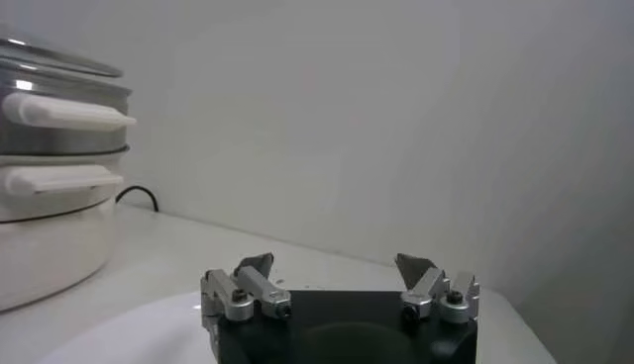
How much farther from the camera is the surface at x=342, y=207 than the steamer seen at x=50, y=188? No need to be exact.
30 cm

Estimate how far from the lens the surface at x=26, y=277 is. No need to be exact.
29 cm

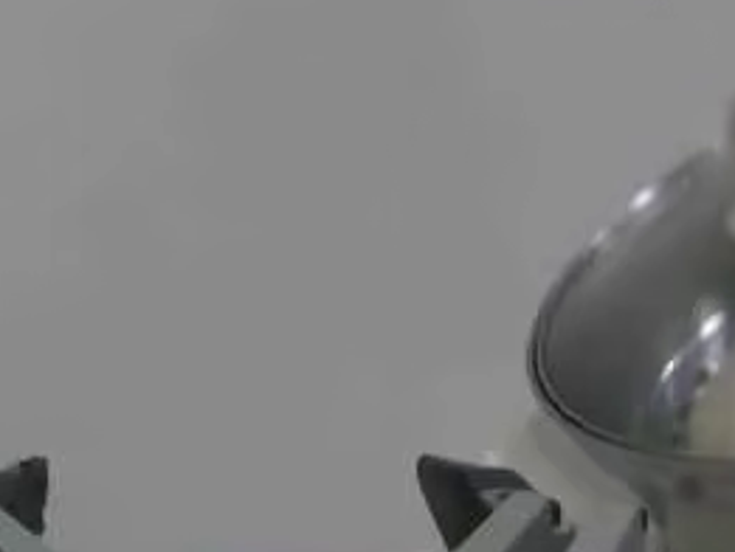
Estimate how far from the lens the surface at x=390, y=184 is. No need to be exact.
63 cm

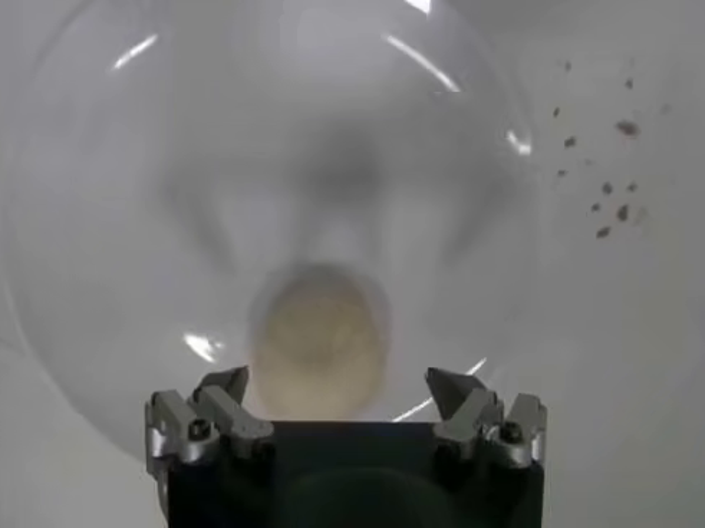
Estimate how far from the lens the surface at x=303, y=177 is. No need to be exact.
29 cm

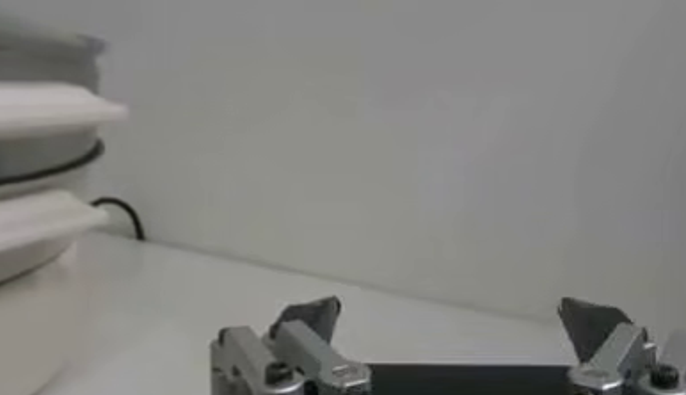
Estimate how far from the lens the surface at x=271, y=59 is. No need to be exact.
60 cm

